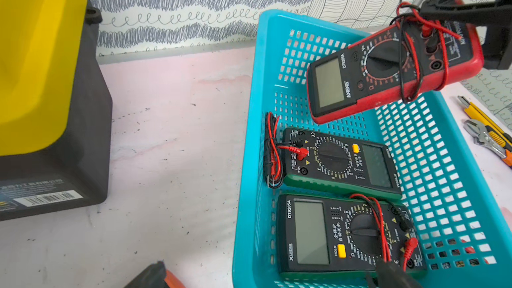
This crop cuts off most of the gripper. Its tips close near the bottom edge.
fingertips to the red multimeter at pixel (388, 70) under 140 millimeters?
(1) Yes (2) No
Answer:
(2) No
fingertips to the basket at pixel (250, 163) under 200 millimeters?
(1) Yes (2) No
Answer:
(1) Yes
